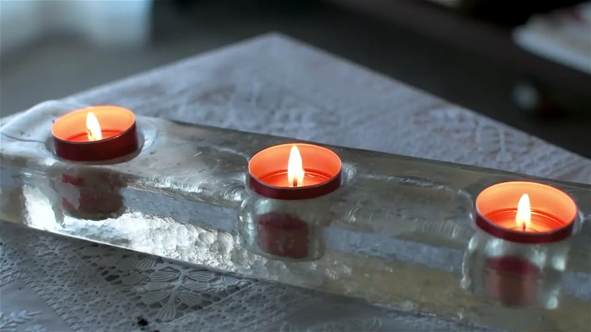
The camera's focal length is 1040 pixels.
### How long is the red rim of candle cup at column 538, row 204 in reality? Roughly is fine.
4 cm

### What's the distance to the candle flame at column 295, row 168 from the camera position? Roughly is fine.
42 cm

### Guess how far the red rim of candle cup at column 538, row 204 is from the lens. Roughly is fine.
41 cm

